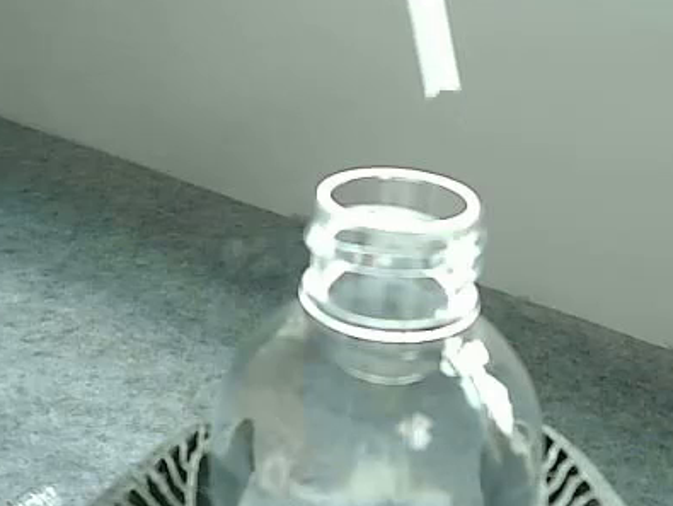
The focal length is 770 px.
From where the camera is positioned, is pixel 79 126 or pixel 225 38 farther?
pixel 79 126

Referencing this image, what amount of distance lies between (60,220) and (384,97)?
0.678 ft

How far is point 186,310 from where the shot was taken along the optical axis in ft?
1.286

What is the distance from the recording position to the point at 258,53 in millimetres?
490

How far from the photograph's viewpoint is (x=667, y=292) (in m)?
0.425

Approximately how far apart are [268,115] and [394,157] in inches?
3.56

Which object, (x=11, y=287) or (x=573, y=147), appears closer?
(x=11, y=287)

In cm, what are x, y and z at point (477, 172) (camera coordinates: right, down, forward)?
(8.3, -4.7, 45.1)

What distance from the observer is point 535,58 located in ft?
1.364

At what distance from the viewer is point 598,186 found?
16.65 inches

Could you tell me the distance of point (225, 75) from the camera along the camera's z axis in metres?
0.506

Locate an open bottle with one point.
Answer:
(373,435)

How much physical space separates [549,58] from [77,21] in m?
0.326

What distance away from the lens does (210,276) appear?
42.7cm

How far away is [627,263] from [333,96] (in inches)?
7.88

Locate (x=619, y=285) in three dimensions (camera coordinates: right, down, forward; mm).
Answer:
(161, 18, 435)

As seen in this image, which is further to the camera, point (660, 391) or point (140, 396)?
point (660, 391)

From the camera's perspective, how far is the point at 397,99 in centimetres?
45.8
